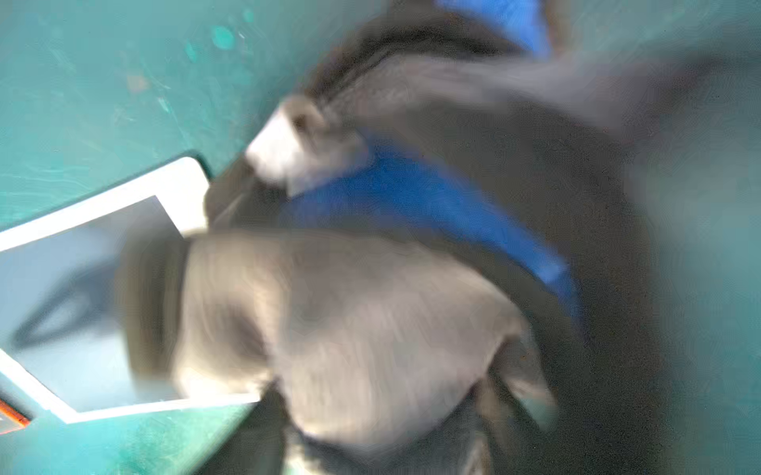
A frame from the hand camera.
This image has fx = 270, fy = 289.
- The gripper must shift which way to line up with the tablet at pixel (64, 360), left or right?
- Left.
- Given the gripper's current pointing direction, how far ahead of the fingertips is the tablet at pixel (64, 360)?
- About 7.3 cm.
